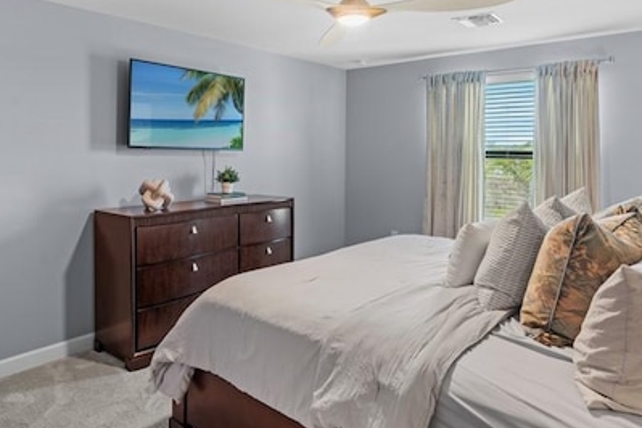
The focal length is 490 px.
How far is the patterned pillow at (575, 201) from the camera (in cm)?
247.7
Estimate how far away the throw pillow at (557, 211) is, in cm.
218.0
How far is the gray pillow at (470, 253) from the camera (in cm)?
215.2
